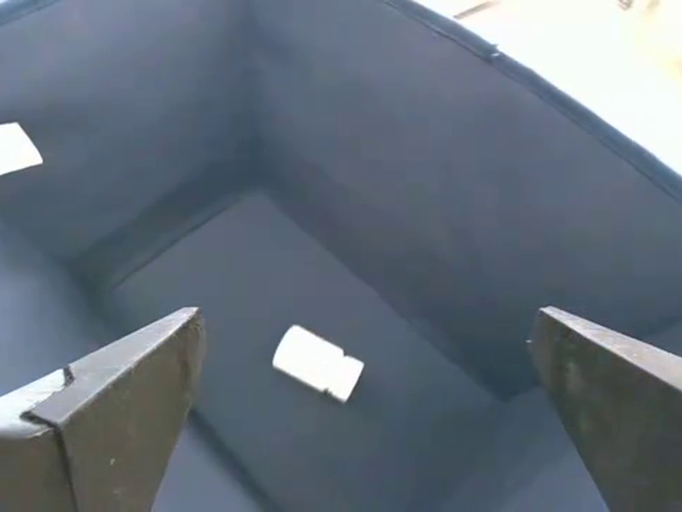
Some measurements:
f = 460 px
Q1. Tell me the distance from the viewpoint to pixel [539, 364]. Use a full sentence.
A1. The distance between the lens and pixel [539, 364] is 10.6 cm.

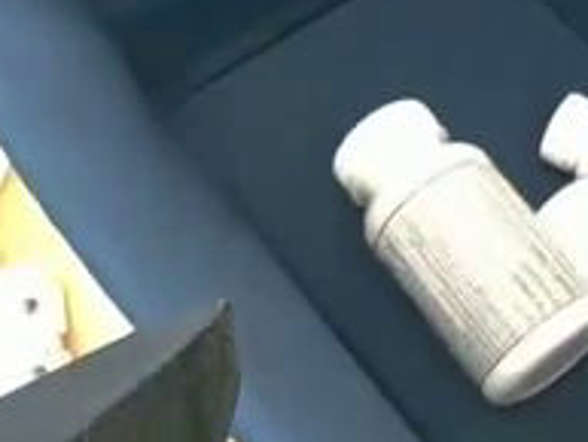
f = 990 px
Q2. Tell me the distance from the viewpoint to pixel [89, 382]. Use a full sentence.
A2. The distance between the lens and pixel [89, 382] is 8.9 cm.

